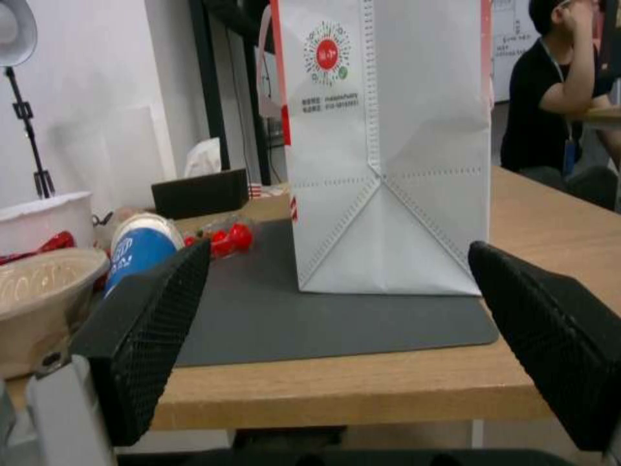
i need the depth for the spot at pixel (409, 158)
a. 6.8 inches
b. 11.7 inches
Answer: b
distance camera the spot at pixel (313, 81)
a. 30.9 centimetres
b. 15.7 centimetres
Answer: a
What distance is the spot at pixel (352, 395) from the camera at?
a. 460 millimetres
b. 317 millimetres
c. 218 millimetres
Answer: c
